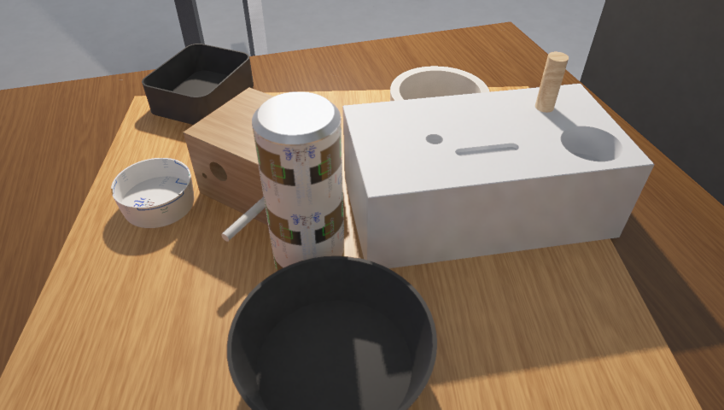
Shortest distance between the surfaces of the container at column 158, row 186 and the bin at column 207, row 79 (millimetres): 83 millimetres
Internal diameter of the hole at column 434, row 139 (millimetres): 13 millimetres
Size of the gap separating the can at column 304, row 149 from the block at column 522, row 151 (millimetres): 14 millimetres
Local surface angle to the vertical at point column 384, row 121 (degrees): 90 degrees
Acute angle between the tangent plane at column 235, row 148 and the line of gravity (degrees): 90 degrees
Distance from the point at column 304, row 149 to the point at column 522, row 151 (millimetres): 170 millimetres
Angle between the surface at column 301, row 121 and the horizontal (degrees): 0 degrees
